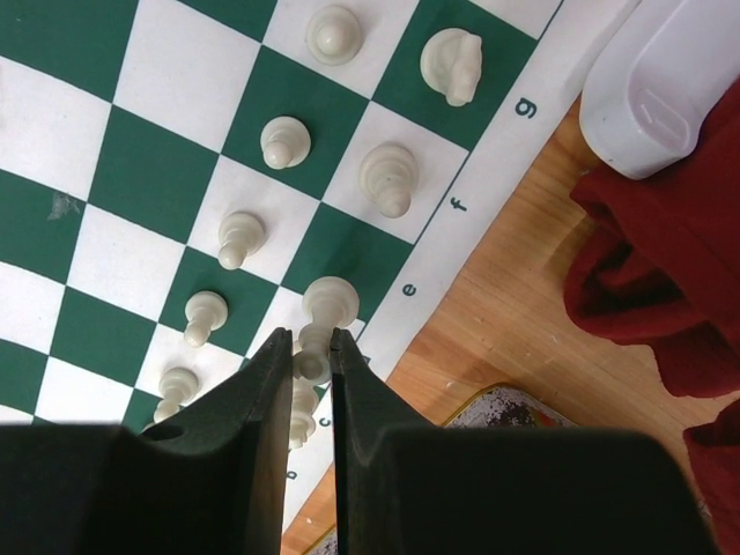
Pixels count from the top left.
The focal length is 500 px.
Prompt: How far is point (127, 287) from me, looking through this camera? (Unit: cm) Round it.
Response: About 18 cm

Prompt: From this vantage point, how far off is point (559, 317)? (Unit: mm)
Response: About 198 mm

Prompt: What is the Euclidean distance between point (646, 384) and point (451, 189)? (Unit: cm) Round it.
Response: About 12 cm

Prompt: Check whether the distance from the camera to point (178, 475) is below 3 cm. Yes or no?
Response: No

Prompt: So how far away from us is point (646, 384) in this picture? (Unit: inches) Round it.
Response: About 9 in

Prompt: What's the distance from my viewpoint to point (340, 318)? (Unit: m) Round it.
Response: About 0.17 m

